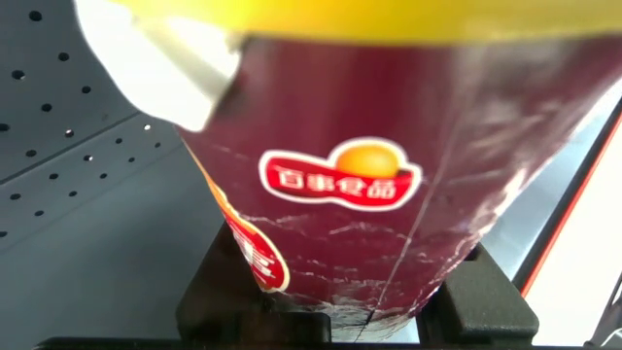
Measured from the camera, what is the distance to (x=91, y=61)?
0.616ft

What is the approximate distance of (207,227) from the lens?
0.807 feet
